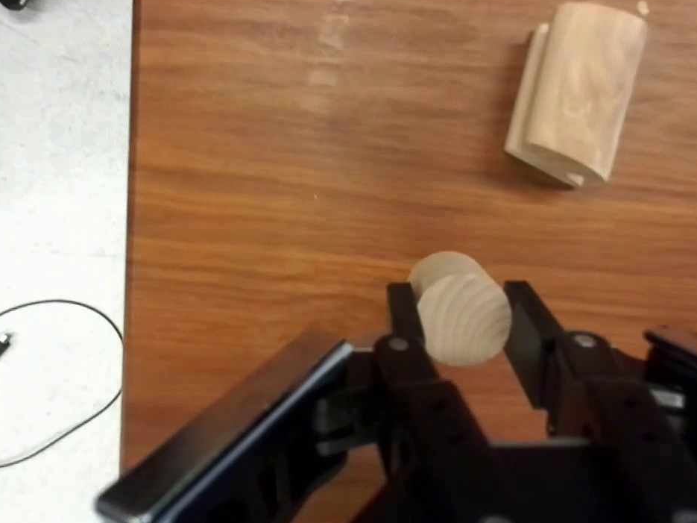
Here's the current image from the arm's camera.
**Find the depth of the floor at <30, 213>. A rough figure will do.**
103 cm.

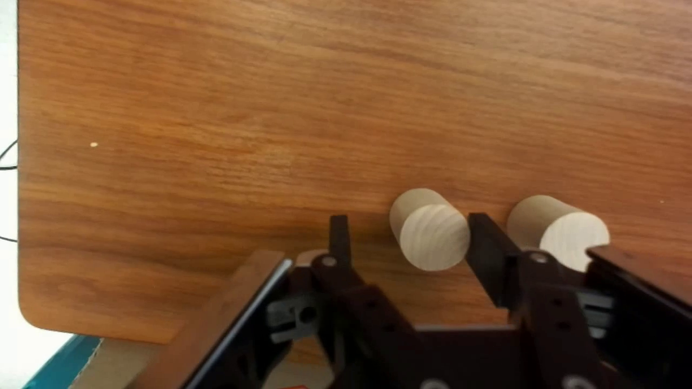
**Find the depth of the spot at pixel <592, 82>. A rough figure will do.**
18 cm.

